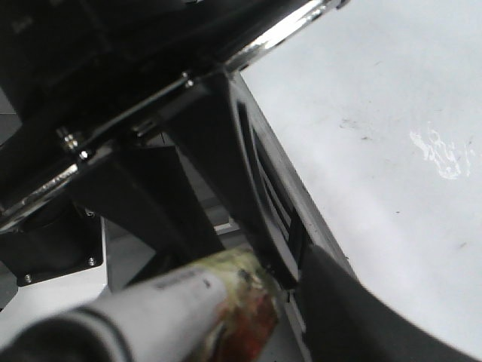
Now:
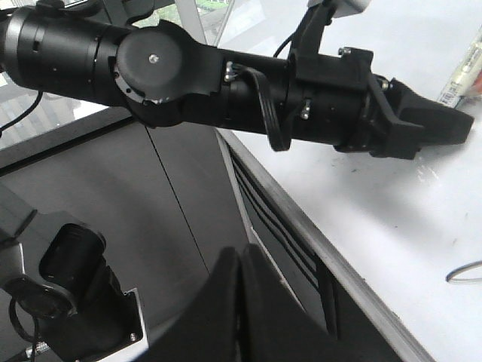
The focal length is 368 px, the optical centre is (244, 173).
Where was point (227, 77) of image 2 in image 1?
moved
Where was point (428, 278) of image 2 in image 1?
[422, 276]
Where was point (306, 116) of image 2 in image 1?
moved
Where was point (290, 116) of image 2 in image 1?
moved
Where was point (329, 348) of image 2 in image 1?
on the gripper
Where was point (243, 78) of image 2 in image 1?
moved
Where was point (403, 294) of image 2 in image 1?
[388, 285]
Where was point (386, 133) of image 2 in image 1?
moved
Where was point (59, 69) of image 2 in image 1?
moved
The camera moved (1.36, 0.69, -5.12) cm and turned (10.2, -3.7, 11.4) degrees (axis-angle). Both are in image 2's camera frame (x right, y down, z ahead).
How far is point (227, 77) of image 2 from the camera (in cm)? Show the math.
In image 1: it moved, so can't triangulate
Depth by eye ~ 23.3 cm
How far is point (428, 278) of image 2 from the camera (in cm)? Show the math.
In image 1: (422, 276)
Lens distortion: small
Without the rotation = (422, 276) rotated by (-10.2, 3.7, -11.4) degrees = (490, 311)
Parallax in x = 490 - 428 = 62 px
Pixels from centre = 490 - 244 = 246 px
Depth = (focal length * move right - pixels from centre * move ahead) / parallax = (368 * 1.36 - 246 * (-5.12)) / 62 = (500.48 - (-1259.52)) / 62 = 1760 / 62 = 28.4 cm
